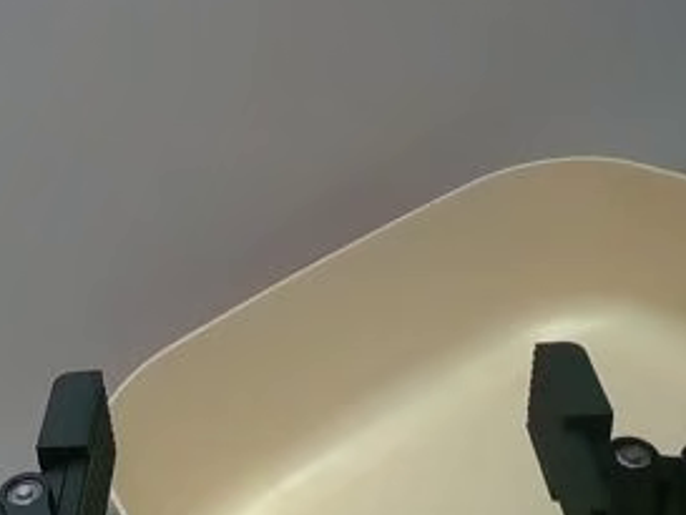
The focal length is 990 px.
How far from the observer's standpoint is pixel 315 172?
41.9 centimetres

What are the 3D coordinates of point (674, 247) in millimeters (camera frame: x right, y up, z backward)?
(130, 4, -400)

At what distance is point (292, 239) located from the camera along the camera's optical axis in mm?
422

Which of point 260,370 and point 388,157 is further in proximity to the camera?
point 388,157

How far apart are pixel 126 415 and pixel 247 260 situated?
0.292 ft

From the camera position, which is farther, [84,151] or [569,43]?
[569,43]

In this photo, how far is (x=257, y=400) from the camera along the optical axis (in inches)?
15.39

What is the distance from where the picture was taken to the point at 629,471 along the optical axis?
0.526ft

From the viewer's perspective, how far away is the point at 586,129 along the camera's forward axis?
1.628ft

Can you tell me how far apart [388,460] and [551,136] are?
0.598 ft

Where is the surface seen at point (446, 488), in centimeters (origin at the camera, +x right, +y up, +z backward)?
(3.8, -8.6, -38.2)

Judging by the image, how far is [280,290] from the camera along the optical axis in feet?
1.284

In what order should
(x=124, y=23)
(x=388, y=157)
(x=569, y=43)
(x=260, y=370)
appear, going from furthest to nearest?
(x=569, y=43)
(x=388, y=157)
(x=260, y=370)
(x=124, y=23)

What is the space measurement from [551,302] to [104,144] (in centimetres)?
20.8

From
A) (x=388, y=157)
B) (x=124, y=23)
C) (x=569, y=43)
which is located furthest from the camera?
(x=569, y=43)

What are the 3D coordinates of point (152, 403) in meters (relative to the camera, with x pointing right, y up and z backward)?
(-0.070, -0.053, -0.364)

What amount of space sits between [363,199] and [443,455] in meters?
0.114

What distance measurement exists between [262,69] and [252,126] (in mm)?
23

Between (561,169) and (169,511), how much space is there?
211mm

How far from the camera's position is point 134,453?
35.6 cm

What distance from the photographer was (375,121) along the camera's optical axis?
0.428m

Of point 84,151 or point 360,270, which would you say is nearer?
point 84,151

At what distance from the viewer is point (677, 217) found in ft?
1.286
